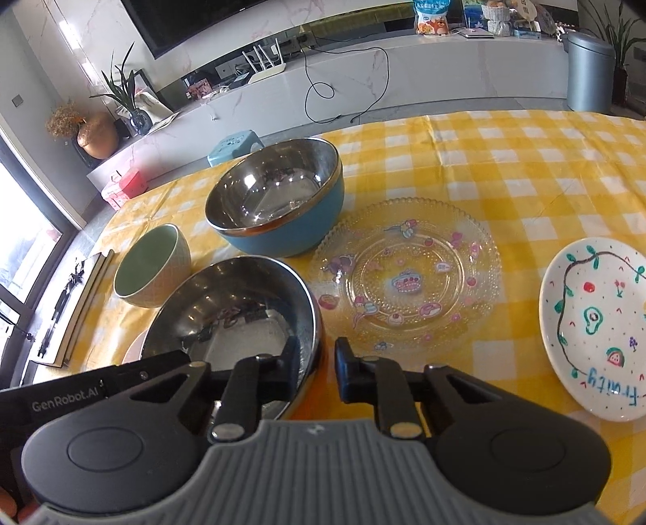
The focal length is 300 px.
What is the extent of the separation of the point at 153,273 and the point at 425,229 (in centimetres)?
29.0

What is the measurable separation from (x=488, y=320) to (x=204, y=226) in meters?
0.34

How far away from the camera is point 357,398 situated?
8.9 cm

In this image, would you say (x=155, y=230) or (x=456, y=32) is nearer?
(x=155, y=230)

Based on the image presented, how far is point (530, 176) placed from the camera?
0.24 m

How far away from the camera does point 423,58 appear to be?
101.4 cm

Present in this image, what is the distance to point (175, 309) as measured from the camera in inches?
7.26

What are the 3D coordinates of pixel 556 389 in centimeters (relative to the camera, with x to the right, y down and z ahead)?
(15.2, 7.4, 13.7)

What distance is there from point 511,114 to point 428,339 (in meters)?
0.35

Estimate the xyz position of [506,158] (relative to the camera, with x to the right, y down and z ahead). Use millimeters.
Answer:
(205, -124, 267)

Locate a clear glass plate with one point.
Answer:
(408, 278)

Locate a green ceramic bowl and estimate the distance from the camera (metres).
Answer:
[149, 266], 0.311 metres

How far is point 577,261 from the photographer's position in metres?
0.17

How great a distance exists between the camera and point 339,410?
18.4 centimetres

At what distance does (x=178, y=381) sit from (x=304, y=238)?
17.3cm

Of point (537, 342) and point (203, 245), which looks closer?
point (537, 342)

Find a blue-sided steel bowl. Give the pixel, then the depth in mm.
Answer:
(279, 194), 281 mm

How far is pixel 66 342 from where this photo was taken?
31.5cm

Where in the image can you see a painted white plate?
[597,323]

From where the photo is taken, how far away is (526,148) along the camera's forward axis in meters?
0.27

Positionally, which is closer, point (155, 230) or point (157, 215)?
point (155, 230)
